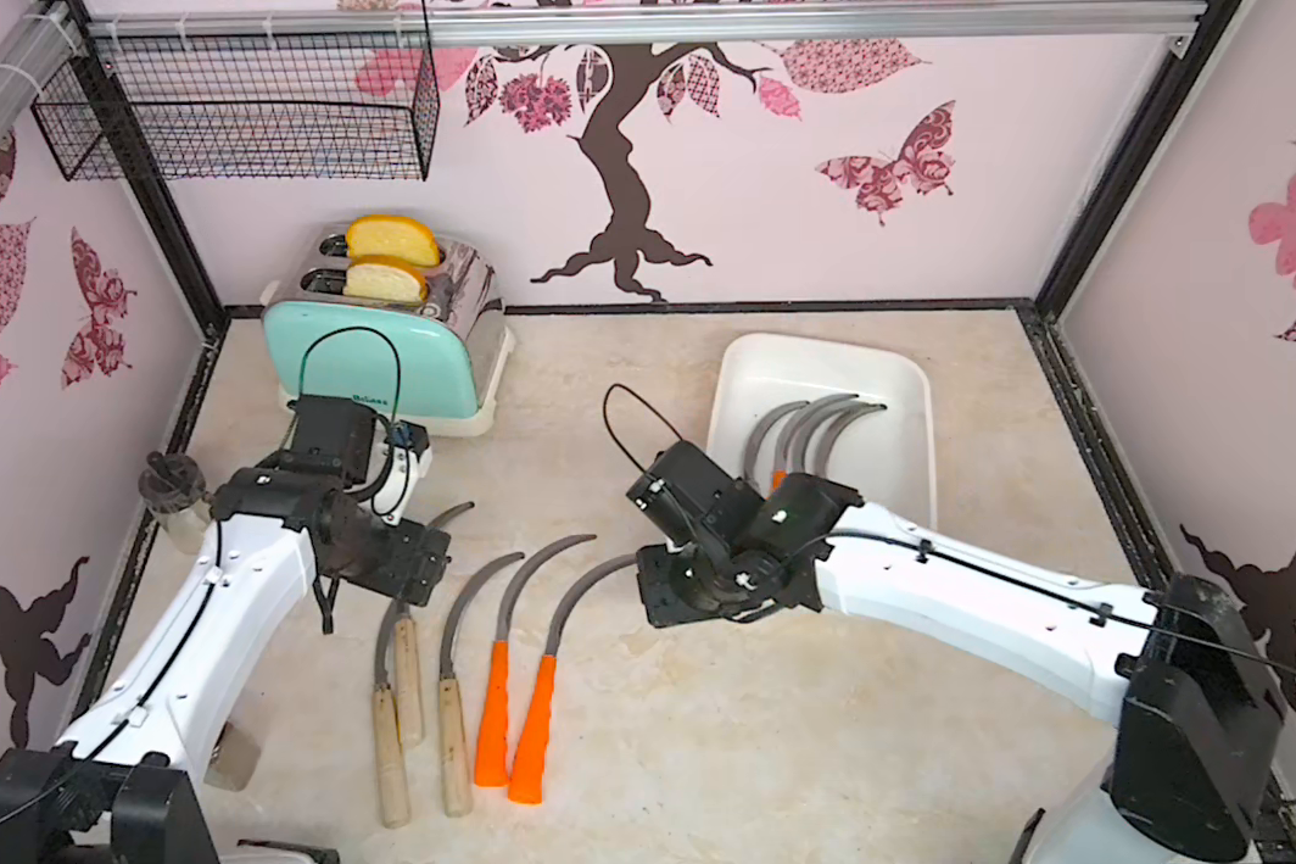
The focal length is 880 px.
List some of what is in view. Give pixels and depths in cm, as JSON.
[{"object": "pale bread slice", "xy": [381, 279], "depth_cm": 99.8}, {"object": "yellow bread slice", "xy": [378, 232], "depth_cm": 101.7}, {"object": "wooden handle sickle", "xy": [394, 775], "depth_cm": 83.6}]
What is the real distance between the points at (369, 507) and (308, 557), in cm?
16.7
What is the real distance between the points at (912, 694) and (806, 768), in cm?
14.0
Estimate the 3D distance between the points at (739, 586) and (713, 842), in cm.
36.6
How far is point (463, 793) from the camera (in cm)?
81.7
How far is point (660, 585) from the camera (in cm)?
73.5
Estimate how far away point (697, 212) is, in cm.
118.3
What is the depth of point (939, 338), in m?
1.201
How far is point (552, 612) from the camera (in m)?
0.953
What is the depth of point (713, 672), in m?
0.911
